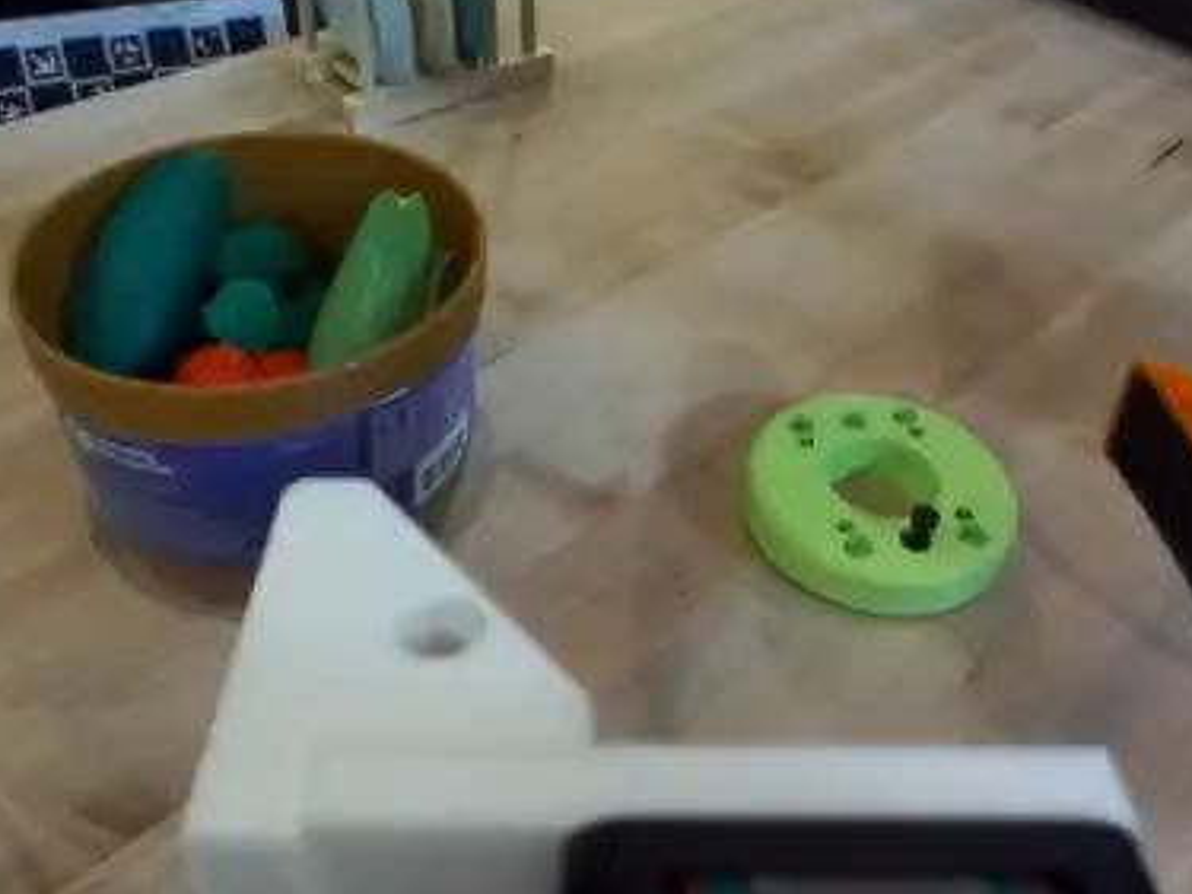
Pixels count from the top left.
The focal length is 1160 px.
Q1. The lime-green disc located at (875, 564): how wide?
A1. 87 mm

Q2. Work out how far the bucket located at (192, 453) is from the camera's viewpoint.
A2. 299 mm

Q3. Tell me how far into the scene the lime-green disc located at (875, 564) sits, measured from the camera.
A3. 356 mm

